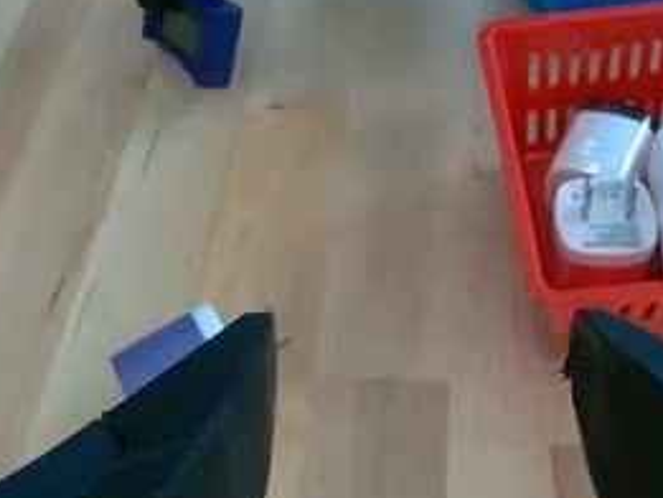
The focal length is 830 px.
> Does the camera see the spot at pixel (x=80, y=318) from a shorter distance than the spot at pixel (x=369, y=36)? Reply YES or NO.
YES
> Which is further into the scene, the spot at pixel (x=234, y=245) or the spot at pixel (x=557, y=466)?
The spot at pixel (x=234, y=245)
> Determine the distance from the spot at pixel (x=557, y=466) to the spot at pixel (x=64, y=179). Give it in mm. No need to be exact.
220 millimeters
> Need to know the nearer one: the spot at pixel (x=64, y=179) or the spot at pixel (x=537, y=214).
The spot at pixel (x=537, y=214)
